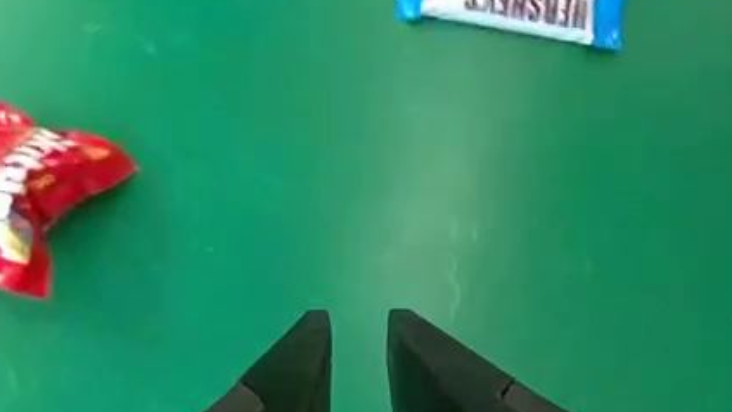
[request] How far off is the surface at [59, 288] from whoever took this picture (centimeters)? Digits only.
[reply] 20.0
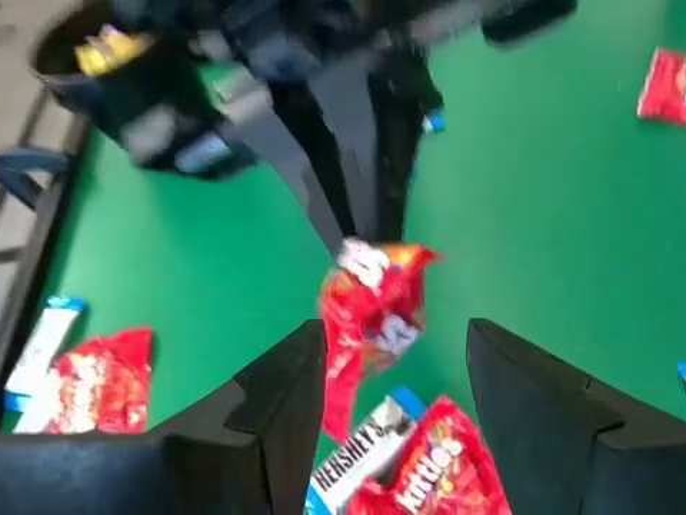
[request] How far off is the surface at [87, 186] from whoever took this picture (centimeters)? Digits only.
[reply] 49.9
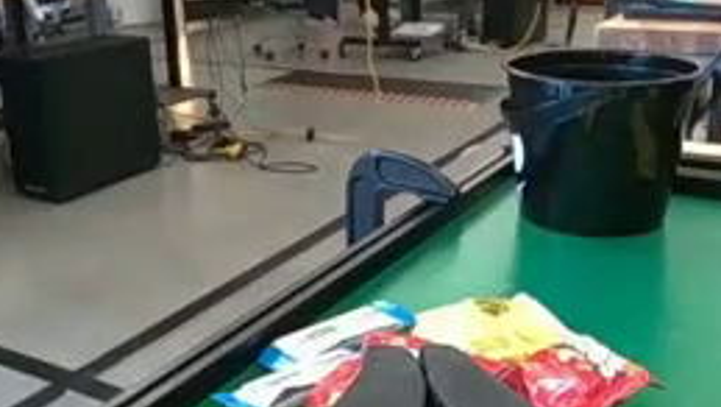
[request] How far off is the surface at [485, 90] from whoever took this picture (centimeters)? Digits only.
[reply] 519.5
